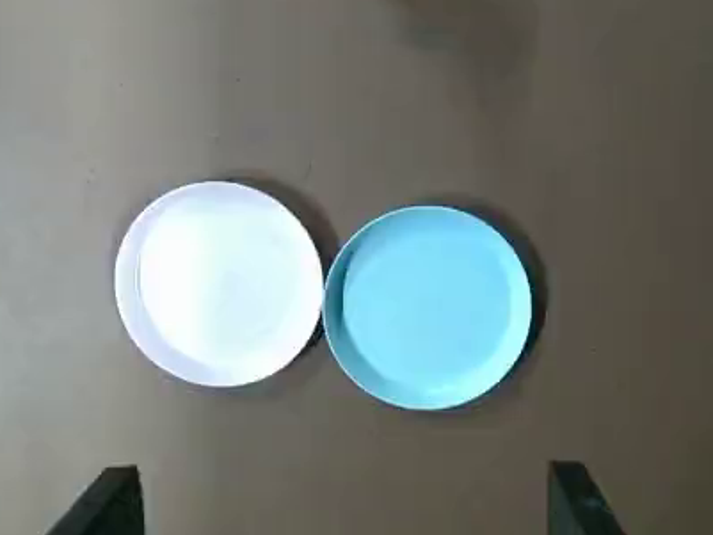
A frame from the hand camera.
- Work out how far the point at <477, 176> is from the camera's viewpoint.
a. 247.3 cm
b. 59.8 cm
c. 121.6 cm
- b
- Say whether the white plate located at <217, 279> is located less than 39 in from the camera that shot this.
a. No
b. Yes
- b
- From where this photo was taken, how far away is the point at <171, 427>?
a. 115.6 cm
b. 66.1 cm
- b
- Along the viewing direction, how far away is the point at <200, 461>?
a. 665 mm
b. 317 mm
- a
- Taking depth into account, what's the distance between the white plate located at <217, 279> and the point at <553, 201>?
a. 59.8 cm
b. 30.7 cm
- b
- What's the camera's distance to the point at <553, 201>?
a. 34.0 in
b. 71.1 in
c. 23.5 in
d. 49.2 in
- c
